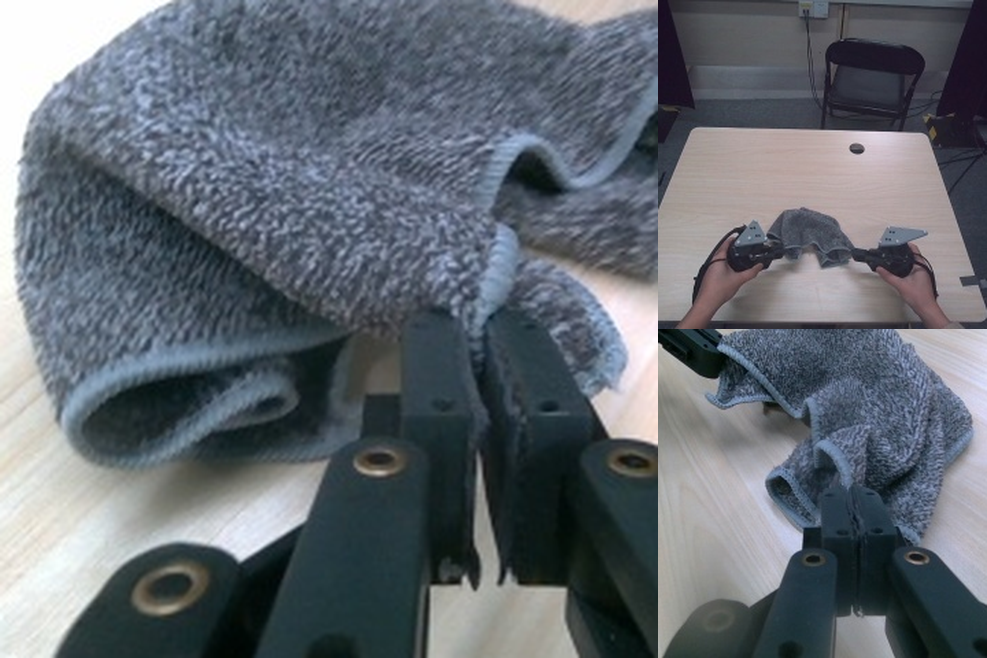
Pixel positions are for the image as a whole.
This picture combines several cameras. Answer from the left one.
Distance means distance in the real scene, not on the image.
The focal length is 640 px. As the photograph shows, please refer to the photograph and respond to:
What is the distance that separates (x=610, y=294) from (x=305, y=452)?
100 millimetres

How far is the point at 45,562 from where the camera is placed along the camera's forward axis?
14.0cm

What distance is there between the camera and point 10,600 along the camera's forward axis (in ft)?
0.448

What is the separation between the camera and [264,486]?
0.146 m

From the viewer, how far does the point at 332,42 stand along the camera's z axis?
17.8 cm

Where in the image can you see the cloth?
[299,188]

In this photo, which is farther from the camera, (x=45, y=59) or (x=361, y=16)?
(x=45, y=59)

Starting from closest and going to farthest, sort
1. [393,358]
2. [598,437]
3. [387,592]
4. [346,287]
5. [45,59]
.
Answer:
[387,592]
[598,437]
[346,287]
[393,358]
[45,59]

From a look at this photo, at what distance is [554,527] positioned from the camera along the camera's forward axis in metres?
0.076

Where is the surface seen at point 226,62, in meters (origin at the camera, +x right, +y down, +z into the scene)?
(-0.025, -0.066, 0.160)

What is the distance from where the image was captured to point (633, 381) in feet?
0.528

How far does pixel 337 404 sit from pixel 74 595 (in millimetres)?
67

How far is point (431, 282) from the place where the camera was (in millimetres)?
104

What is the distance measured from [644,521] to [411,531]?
0.023 metres

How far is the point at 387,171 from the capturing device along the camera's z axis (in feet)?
0.559

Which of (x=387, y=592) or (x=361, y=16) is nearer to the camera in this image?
(x=387, y=592)

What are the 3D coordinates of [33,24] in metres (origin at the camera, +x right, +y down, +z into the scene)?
(-0.106, -0.111, 0.244)

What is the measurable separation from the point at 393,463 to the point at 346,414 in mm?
80
